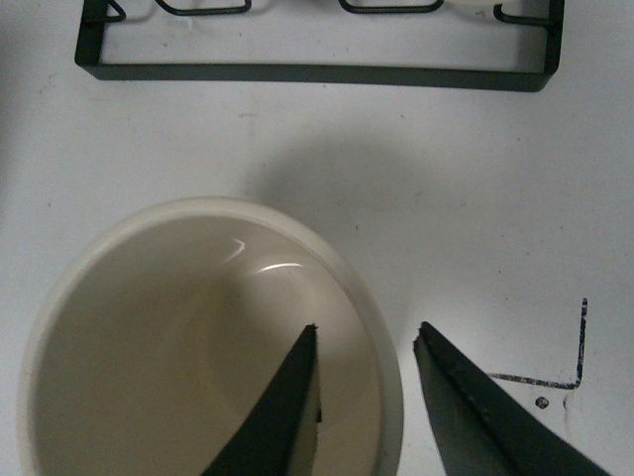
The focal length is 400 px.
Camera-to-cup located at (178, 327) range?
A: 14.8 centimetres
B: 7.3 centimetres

A

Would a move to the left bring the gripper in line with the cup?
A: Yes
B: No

A

